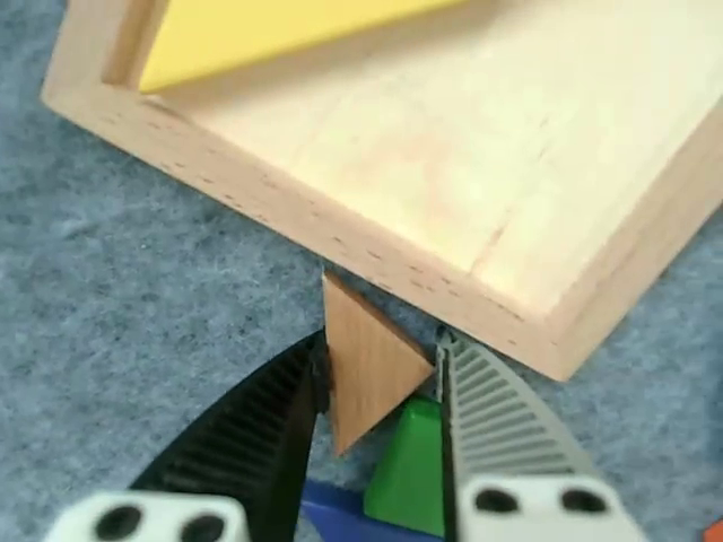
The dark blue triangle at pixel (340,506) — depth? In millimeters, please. Roughly 134 millimeters.
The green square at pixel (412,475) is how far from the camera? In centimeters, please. Roughly 12.4 centimeters.
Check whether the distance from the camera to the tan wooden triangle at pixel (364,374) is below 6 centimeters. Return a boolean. False
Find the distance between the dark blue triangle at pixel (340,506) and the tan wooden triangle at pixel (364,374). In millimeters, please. Roughly 41 millimeters.
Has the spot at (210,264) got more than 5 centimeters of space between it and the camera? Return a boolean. True
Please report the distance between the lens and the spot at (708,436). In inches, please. Roughly 5.0 inches.
